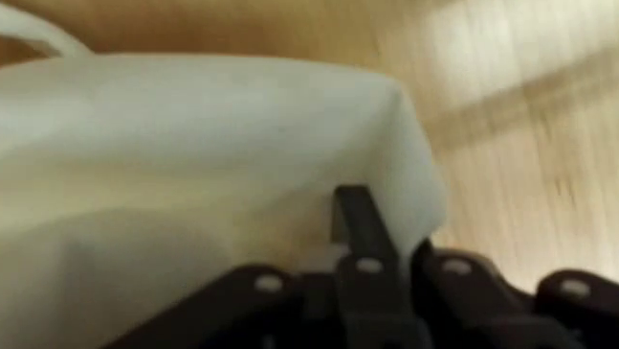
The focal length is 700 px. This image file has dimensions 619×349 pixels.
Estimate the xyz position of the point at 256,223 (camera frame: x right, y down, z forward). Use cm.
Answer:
(-1.3, 1.2, 17.4)

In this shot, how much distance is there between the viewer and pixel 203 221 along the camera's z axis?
0.560 ft

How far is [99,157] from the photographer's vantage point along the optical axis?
0.541 ft

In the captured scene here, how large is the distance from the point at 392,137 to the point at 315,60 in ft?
0.15

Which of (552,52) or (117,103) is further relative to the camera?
(552,52)

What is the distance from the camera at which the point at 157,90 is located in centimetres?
15.8

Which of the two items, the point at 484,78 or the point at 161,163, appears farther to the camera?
the point at 484,78

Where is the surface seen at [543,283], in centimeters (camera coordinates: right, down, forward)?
(4.0, 1.9, 12.6)

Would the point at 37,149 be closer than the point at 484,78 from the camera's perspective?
Yes

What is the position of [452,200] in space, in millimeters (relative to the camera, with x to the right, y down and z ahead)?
(44, 8, 225)

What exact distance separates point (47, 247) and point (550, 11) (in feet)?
0.47

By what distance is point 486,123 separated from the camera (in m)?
0.21

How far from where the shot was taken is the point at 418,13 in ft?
0.63

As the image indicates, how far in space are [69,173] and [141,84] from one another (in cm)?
2.9

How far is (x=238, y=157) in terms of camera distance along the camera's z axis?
0.17m

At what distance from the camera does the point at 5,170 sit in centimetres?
16.6

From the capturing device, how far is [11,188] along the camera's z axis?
0.549 feet

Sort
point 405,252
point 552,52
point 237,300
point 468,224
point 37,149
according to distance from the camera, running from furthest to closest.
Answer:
point 468,224, point 552,52, point 37,149, point 405,252, point 237,300

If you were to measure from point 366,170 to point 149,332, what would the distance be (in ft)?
0.26

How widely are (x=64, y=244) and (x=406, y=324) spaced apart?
0.319 ft

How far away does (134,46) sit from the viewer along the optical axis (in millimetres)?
201

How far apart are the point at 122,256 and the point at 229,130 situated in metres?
0.04

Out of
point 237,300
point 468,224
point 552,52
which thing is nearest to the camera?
point 237,300
